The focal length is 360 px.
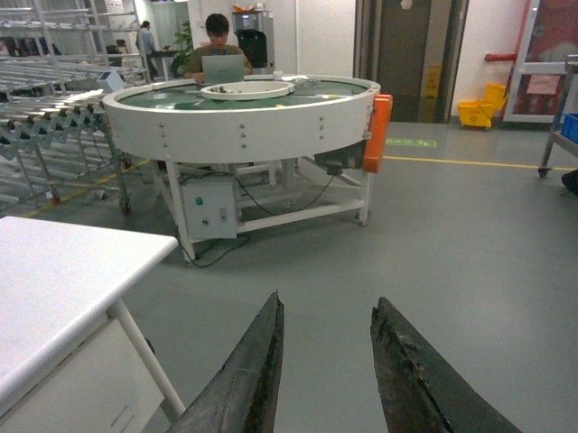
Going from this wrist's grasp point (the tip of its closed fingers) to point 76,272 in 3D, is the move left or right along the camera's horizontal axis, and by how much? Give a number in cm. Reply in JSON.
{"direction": "left", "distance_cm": 39.7}

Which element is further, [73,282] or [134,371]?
[134,371]

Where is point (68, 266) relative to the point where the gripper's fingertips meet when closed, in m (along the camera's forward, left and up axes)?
(0.566, 0.425, -0.054)

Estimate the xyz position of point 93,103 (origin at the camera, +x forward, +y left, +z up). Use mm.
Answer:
(2311, 1279, 781)

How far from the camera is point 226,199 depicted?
183.3cm

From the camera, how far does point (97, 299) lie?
574 mm

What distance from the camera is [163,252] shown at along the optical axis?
0.708 metres

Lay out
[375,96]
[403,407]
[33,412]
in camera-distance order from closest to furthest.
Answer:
[403,407], [33,412], [375,96]

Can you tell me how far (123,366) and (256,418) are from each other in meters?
0.863

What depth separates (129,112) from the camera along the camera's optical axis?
1.702m

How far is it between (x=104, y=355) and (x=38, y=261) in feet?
0.761

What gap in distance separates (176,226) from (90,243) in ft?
5.395

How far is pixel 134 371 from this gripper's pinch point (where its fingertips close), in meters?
0.864

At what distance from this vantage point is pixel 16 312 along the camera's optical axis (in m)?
0.556

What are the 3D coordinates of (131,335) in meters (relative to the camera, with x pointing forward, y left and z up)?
(0.818, 0.366, -0.250)

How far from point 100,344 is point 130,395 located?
0.497 ft

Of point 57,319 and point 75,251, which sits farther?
point 75,251

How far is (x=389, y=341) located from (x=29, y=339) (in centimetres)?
58.4

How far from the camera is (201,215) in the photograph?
6.086ft

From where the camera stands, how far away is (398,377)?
0.077 m

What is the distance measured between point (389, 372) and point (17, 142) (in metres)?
2.302

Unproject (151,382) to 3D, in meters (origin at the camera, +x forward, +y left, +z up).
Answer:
(0.859, 0.338, -0.377)

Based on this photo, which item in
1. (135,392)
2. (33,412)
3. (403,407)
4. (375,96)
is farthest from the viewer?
(375,96)

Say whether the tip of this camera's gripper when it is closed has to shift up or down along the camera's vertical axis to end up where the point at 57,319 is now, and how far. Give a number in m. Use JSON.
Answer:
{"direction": "down", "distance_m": 0.118}

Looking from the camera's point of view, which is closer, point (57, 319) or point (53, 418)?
point (57, 319)

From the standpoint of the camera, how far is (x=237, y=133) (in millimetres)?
1617

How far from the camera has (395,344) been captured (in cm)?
7.9
